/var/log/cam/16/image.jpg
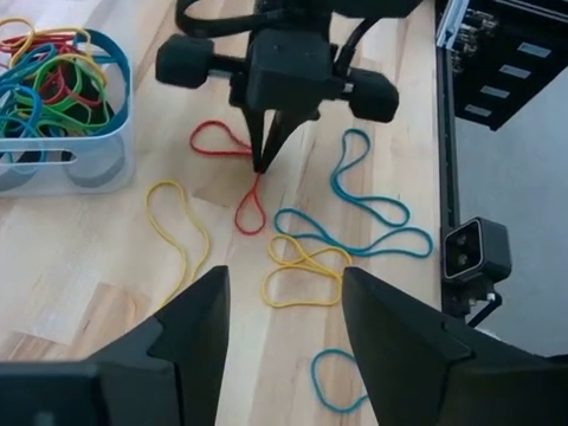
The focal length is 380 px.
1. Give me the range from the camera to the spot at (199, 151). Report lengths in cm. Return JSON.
{"answer_cm": 35.3}
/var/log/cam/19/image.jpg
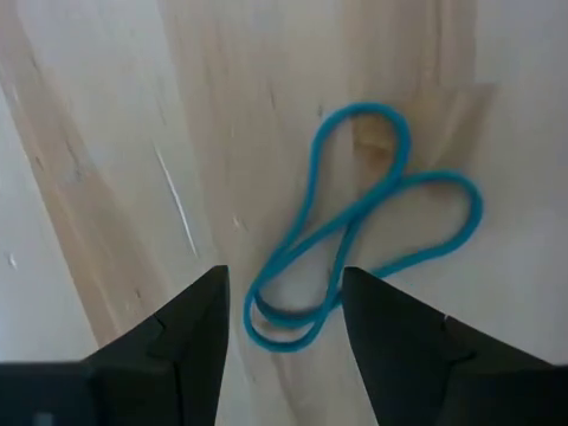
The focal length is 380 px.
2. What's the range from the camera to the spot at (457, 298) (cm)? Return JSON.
{"answer_cm": 12.6}
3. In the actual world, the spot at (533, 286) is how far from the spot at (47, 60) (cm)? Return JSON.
{"answer_cm": 15.6}
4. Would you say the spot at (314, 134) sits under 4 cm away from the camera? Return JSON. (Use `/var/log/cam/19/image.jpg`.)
{"answer": false}
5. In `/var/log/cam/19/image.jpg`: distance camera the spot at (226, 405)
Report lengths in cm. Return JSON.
{"answer_cm": 13.3}
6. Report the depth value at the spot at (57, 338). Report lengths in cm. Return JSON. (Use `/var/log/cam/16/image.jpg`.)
{"answer_cm": 25.3}
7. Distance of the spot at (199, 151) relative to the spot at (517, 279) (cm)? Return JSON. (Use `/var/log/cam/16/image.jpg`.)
{"answer_cm": 136.7}
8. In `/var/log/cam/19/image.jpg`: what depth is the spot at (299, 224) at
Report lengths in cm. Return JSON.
{"answer_cm": 11.2}
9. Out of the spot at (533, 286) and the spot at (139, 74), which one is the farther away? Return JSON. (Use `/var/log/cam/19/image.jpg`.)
{"answer": "spot at (533, 286)"}
